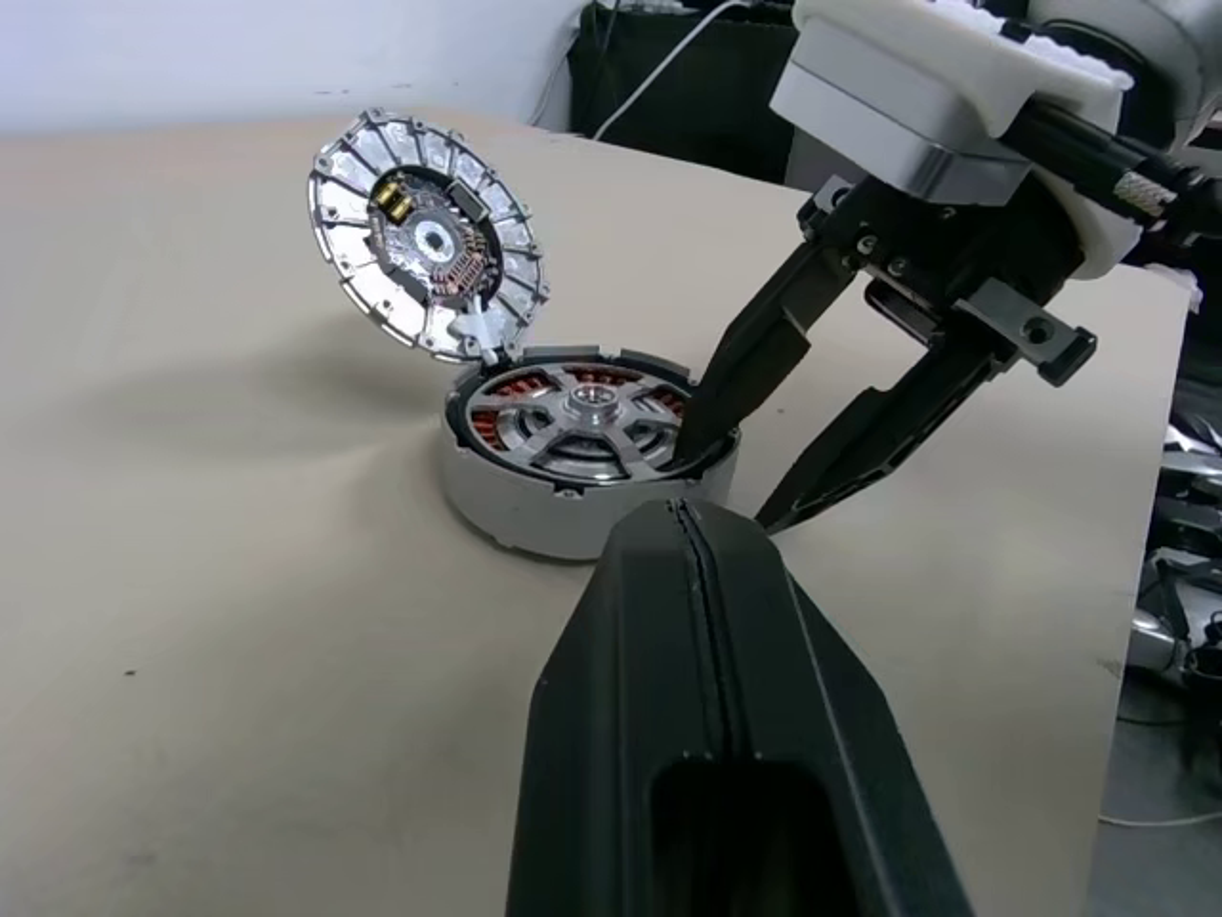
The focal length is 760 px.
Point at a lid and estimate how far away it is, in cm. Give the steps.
Position in the image: (426, 237)
Edge pixels: (335, 142), (518, 336)
Size in the image = √((518 - 335)² + (336 - 142)²) = 267 px
Real size ≈ 8.2 cm
Depth = focal length · real size / size in the image = 760 · 8.2 / 267 = 23.3 cm
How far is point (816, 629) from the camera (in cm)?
7.0
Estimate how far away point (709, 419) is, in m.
0.213
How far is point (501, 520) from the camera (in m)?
0.208
